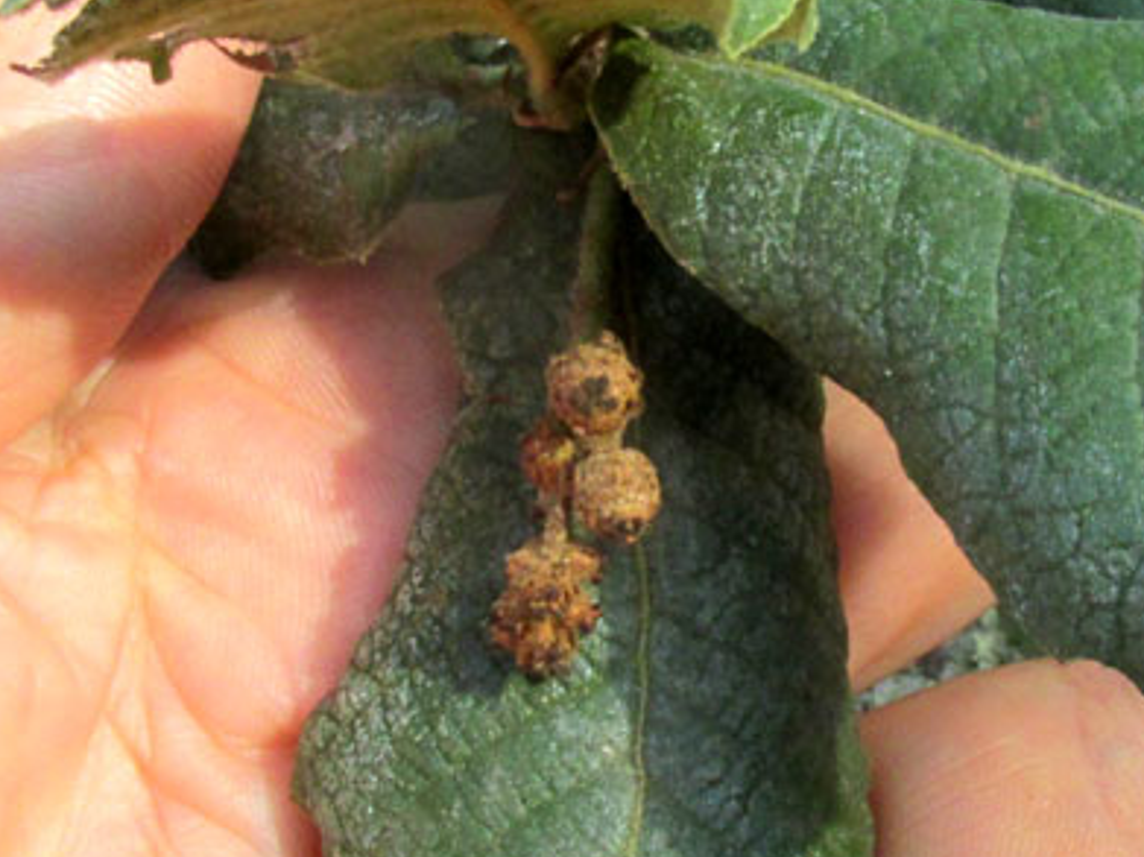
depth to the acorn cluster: 16.0 centimetres
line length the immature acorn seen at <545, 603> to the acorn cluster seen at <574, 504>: 0.6 centimetres
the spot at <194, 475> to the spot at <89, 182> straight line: 2.6 centimetres
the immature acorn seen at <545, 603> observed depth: 16.1 centimetres
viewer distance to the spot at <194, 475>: 19.6 centimetres
